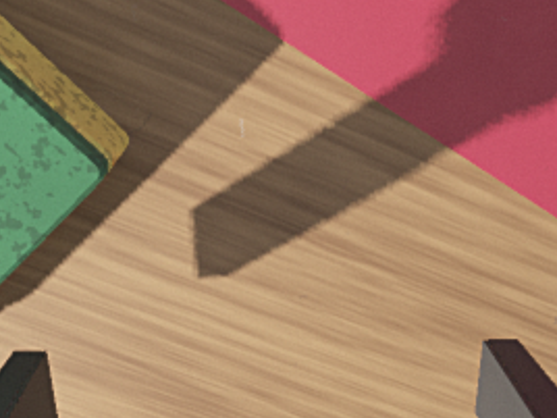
depth to the surface at (287, 196): 156 millimetres
depth reading for the surface at (17, 308): 164 millimetres
range the surface at (125, 157) to the surface at (17, 308): 55 millimetres
measured depth of the surface at (537, 346): 175 millimetres
range to the surface at (202, 188): 154 millimetres
